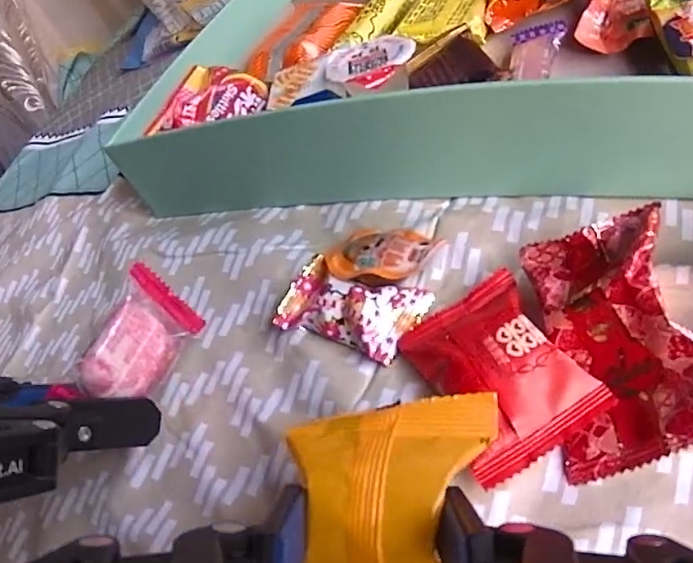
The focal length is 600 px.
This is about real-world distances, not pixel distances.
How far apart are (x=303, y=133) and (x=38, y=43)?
1.815 feet

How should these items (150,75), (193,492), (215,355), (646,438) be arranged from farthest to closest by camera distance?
(150,75)
(215,355)
(193,492)
(646,438)

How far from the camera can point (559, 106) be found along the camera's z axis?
0.210 metres

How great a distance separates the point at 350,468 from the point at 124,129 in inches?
10.53

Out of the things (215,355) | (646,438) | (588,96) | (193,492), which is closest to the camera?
(646,438)

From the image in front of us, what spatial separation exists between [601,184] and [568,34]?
13.6cm

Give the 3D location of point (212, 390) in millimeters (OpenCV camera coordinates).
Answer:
(-58, 46, 255)

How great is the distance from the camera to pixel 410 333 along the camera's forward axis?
0.230 metres

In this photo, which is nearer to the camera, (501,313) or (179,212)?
(501,313)

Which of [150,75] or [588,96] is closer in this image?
[588,96]

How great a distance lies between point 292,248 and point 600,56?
19.3 centimetres

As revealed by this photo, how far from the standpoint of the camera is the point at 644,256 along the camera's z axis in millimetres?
177

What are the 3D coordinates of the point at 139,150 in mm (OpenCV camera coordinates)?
(-109, -71, 306)

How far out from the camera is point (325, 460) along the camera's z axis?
5.34 inches

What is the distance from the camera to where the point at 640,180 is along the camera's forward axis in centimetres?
22.3

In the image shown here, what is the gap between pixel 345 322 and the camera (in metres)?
0.239

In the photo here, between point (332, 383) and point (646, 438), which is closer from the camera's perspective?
point (646, 438)

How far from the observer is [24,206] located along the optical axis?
476 mm

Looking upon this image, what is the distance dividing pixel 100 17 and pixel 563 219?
656 mm

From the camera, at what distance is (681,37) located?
0.240 m

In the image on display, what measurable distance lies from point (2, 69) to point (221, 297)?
0.541 meters

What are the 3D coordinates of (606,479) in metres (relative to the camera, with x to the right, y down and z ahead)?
(0.080, 0.060, 0.168)

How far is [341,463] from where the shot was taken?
0.437 feet
